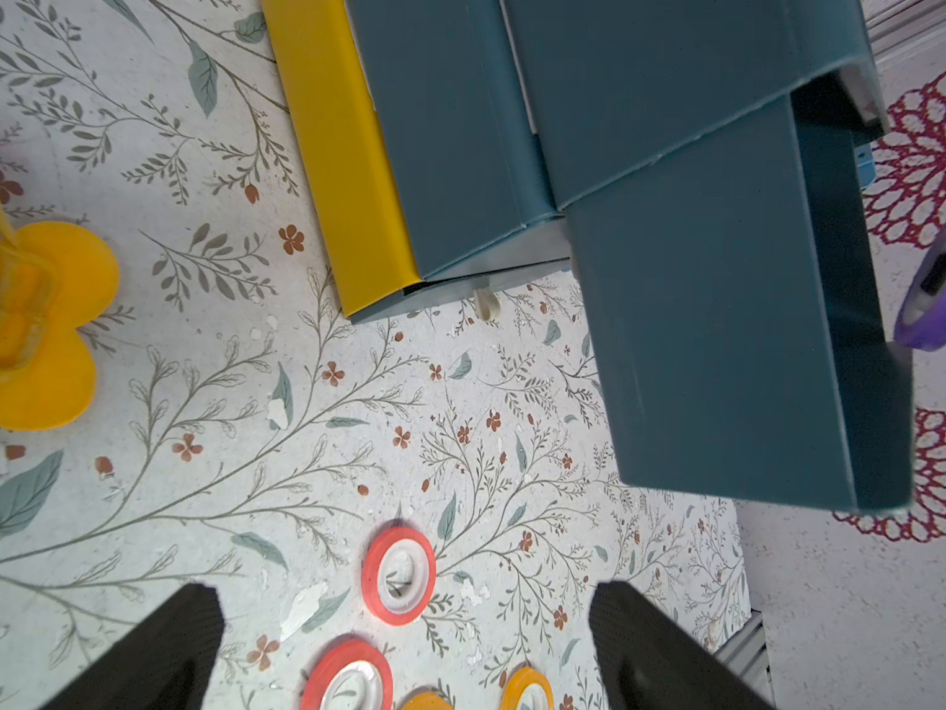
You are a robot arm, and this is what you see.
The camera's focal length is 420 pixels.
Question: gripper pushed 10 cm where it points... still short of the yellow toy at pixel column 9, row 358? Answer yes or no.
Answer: no

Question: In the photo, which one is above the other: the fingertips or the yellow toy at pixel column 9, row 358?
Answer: the yellow toy at pixel column 9, row 358

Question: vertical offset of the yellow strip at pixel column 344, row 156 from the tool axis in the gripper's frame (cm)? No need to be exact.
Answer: up: 8 cm

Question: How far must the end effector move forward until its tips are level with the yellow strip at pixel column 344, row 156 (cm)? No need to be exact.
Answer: 18 cm

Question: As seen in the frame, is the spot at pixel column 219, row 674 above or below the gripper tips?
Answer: below

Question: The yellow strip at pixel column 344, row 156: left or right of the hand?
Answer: left

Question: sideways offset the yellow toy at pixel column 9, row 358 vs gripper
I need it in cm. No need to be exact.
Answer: left: 15 cm

